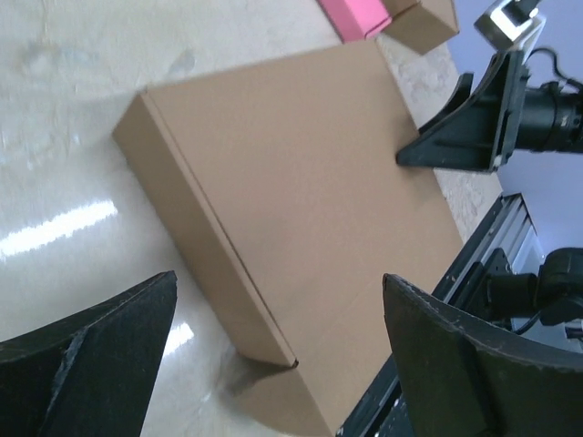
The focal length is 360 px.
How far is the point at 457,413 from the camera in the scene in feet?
0.262

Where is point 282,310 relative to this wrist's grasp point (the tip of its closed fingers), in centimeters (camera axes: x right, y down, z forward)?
(-0.1, 3.1, 7.2)

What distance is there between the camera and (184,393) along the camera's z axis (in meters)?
0.231

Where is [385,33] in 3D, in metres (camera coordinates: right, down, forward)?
(0.124, -0.264, 0.495)

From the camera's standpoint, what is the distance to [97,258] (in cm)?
21.4

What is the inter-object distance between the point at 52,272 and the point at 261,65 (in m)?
0.186

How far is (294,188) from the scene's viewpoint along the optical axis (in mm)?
246

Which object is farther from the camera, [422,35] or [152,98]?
[422,35]

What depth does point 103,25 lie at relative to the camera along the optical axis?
0.243 m

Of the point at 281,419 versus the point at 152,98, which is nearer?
the point at 152,98

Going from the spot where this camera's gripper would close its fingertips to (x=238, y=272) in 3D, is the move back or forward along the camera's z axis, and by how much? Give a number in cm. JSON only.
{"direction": "forward", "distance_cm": 6.2}

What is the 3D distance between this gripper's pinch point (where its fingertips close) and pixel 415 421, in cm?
7.1

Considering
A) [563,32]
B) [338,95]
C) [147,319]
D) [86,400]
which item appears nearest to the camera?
[86,400]

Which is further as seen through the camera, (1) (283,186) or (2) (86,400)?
(1) (283,186)

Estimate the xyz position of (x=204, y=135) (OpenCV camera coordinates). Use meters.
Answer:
(-0.055, -0.051, 0.210)

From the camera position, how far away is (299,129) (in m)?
0.259

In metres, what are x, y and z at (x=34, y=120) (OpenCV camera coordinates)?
(-0.155, -0.059, 0.206)

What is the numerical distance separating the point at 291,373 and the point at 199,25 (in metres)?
0.281

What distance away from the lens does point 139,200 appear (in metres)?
0.237

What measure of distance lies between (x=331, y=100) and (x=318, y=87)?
0.60 inches

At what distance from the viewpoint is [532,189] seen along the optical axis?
0.698 m

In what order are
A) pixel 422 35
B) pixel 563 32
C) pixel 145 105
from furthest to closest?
1. pixel 563 32
2. pixel 422 35
3. pixel 145 105

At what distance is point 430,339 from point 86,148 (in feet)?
0.738

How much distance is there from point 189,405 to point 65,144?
0.183 metres

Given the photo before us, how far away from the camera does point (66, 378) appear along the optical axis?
0.250ft

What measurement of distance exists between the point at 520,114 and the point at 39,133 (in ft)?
1.183

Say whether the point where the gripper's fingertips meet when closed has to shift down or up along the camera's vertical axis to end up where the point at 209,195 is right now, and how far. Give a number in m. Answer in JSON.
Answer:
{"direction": "up", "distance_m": 0.039}
